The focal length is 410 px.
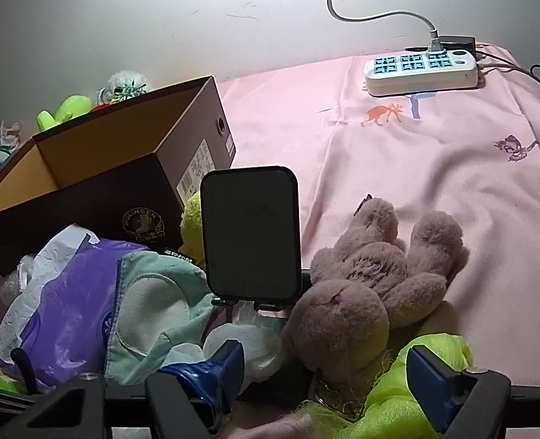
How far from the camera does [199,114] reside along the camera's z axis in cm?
45.1

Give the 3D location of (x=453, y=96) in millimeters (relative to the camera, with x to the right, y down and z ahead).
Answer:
(250, -177, 526)

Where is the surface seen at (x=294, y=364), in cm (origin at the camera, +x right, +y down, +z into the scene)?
(1.6, 9.9, 27.4)

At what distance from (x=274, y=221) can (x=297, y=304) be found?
0.176ft

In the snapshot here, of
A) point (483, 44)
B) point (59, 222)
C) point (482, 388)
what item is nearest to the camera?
point (482, 388)

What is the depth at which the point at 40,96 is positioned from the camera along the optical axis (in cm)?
88.8

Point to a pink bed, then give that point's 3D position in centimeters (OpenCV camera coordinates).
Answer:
(471,176), at (19.7, -4.6, 37.7)

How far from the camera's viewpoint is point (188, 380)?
0.09 meters

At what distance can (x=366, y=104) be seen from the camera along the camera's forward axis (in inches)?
22.13

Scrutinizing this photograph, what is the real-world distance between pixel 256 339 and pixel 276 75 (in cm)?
61.7

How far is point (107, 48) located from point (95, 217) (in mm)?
579

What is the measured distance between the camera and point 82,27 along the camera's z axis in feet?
2.54

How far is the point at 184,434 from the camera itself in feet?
0.22

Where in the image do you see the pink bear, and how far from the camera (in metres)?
(365, 299), 0.238 metres

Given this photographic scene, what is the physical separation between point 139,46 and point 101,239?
591mm

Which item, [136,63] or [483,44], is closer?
[483,44]

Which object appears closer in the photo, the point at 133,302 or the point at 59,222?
the point at 133,302

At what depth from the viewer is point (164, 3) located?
72.8 cm

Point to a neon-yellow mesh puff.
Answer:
[387,416]

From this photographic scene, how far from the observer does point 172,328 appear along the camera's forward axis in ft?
0.92
